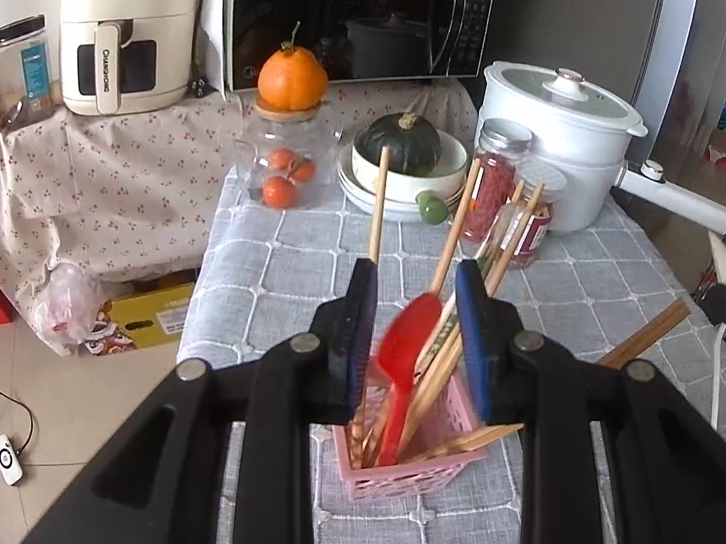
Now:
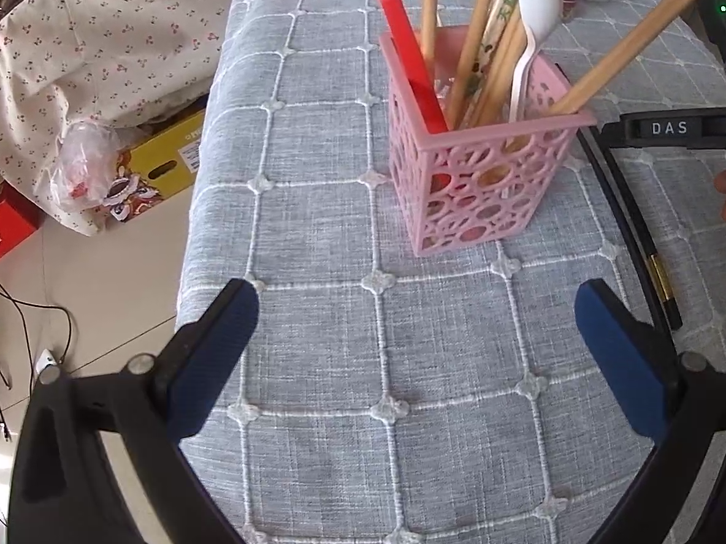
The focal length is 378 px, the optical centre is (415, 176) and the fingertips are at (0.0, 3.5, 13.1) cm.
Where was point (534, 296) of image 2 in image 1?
[443, 537]
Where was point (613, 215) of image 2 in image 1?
[527, 473]
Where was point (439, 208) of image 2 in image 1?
[365, 488]
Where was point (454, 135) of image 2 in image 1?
[371, 471]
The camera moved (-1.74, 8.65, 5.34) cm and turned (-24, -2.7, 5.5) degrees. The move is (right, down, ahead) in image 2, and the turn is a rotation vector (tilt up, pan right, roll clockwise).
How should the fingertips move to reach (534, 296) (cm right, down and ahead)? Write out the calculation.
Same point in image 1: (443, 537)
Lens distortion: too large to triangulate
Depth by eye ≈ 19.3 cm
Right of the camera ≈ 6.5 cm
Down from the camera ≈ 6.6 cm
Offset = (right, down, depth) - fingertips = (6.5, 6.6, 19.3) - (0.0, 3.5, 13.1) = (6.5, 3.1, 6.2) cm
Between the fingers? no
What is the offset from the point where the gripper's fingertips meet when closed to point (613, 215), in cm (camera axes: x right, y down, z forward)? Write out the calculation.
Same point in image 1: (527, 473)
Lens distortion: too large to triangulate
Depth by eye ≈ 22.8 cm
Right of the camera ≈ 13.3 cm
Down from the camera ≈ 2.6 cm
Offset = (right, down, depth) - fingertips = (13.3, 2.6, 22.8) - (0.0, 3.5, 13.1) = (13.3, -0.9, 9.7) cm
Between the fingers? no
